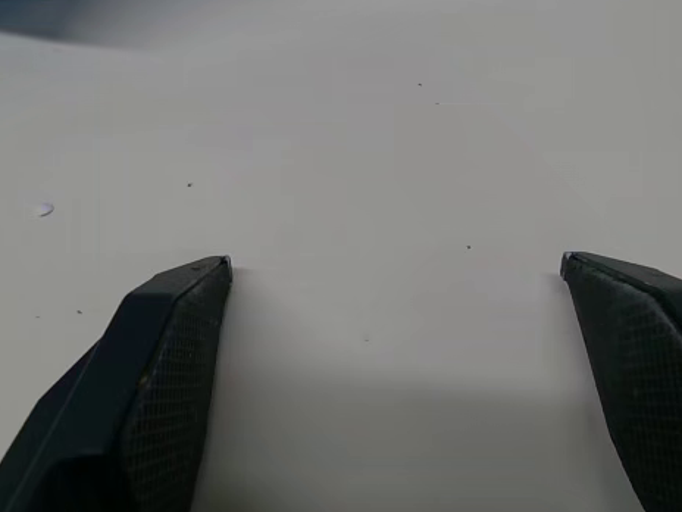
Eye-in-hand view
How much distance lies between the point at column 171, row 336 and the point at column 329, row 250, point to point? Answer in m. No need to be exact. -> About 0.04 metres apart.
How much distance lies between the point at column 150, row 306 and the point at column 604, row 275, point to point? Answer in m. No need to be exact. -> About 0.06 metres apart.
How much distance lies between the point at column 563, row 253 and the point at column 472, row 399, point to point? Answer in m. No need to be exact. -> About 0.03 metres apart.
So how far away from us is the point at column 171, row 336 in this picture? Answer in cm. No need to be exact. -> 7 centimetres, roughly.
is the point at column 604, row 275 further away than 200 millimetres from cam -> nope
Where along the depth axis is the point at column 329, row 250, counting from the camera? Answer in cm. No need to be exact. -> Estimated at 11 centimetres.
